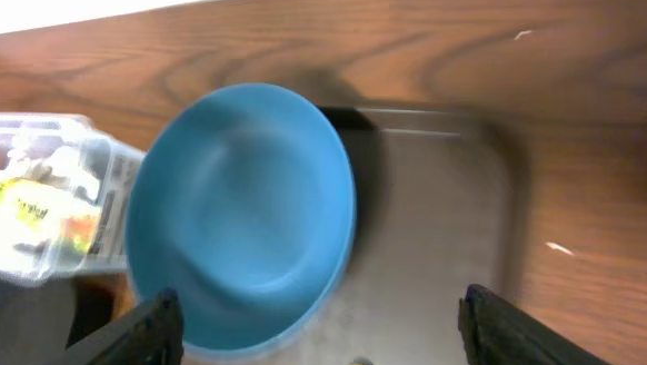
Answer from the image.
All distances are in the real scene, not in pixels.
| the spot at x=433, y=158 → the spot at x=326, y=26 length | 6 in |
| distance camera to the spot at x=433, y=158 | 10 in |
| the spot at x=191, y=129 or the spot at x=70, y=266 in front | the spot at x=70, y=266 |
| the spot at x=133, y=349 camera range | 3 in |
| the spot at x=396, y=222 z distance from camera | 10 in |
| the spot at x=326, y=26 distance to camera | 13 in |
| true distance the spot at x=70, y=266 to the spot at x=191, y=129 | 6 in |
| the spot at x=579, y=47 z-depth | 10 in |
